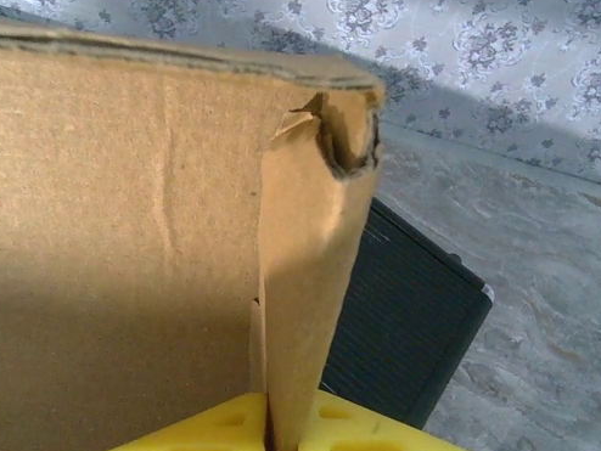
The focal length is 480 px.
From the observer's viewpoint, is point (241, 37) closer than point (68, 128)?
No

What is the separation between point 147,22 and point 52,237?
1.371 ft

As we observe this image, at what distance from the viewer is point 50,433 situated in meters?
0.116

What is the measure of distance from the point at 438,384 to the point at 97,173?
26.0cm

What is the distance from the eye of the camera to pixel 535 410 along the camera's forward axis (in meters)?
0.366

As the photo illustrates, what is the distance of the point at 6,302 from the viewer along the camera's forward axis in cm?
9.7

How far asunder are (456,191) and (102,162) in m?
0.422

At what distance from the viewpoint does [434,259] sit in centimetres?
33.5

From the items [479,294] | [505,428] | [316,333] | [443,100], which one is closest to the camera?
[316,333]

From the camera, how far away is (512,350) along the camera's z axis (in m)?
0.388

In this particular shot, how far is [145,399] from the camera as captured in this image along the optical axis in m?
0.112

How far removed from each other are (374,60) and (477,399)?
306 millimetres

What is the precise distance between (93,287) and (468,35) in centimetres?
41.3

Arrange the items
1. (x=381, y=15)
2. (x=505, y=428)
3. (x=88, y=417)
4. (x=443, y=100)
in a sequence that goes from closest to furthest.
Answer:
(x=88, y=417)
(x=505, y=428)
(x=381, y=15)
(x=443, y=100)

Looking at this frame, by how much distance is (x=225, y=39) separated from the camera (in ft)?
1.483

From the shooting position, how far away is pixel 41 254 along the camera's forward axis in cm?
9.3

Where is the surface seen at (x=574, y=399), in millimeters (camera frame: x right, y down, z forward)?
(216, 137, 380)

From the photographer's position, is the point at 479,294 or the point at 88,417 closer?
the point at 88,417

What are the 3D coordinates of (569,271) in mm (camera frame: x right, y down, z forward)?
(247, 43, 446)

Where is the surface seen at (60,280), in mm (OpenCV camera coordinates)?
(-50, 11, 96)

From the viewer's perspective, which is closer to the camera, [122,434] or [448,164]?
[122,434]

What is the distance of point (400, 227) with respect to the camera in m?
0.340

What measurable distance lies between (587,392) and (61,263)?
1.383 feet
